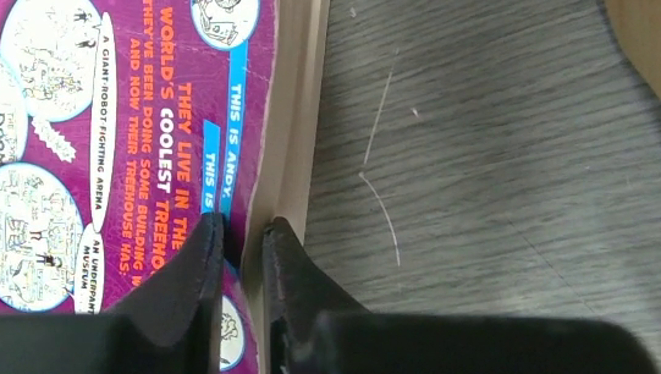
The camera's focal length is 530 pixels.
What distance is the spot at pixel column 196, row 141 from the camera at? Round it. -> Roughly 14cm.
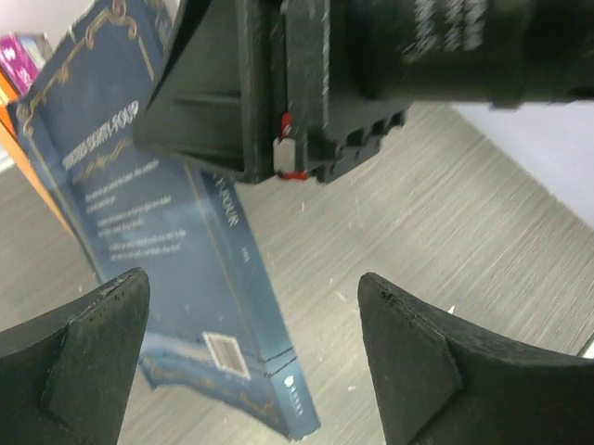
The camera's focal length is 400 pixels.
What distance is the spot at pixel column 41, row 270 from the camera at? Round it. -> Roughly 48cm.
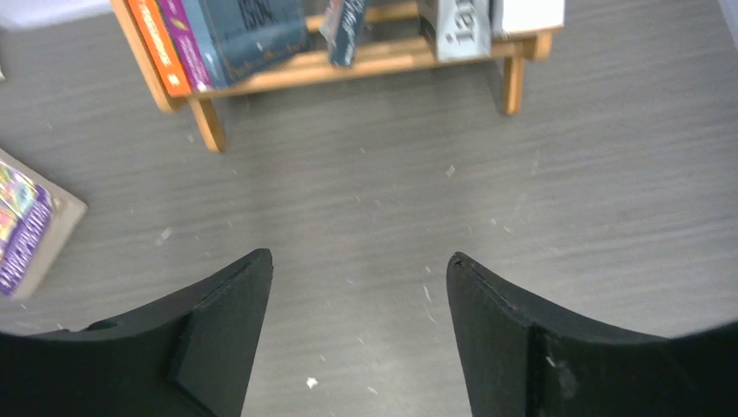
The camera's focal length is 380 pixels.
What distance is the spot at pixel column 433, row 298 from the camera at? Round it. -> Roughly 40cm.
